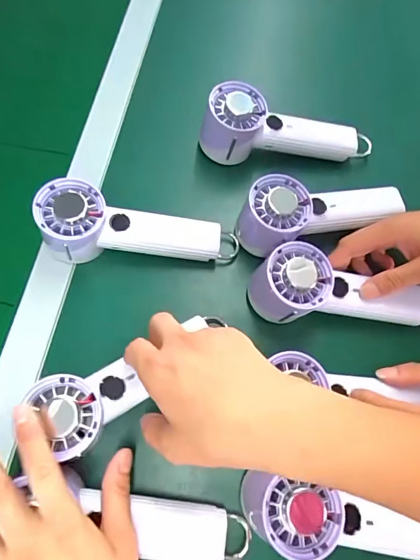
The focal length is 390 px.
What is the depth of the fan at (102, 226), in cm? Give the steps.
Edge pixels: (33, 199), (231, 261)
Actual span: about 21.6 cm
Span in pixels = sqrt((231 - 33)^2 + (261 - 199)^2) = 207 px
Distance from the camera = focal length * actual span / span in pixels = 390 * 21.6 / 207 = 40.7 cm
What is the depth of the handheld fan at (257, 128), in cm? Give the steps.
Edge pixels: (204, 112), (370, 153)
Actual span: about 19.5 cm
Span in pixels = sqrt((370 - 204)^2 + (153 - 112)^2) = 171 px
Distance from the camera = focal length * actual span / span in pixels = 390 * 19.5 / 171 = 44.5 cm
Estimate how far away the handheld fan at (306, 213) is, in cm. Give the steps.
Edge pixels: (237, 238), (397, 189)
Actual span: about 17.7 cm
Span in pixels = sqrt((397 - 237)^2 + (238 - 189)^2) = 167 px
Distance from the camera = focal length * actual span / span in pixels = 390 * 17.7 / 167 = 41.3 cm
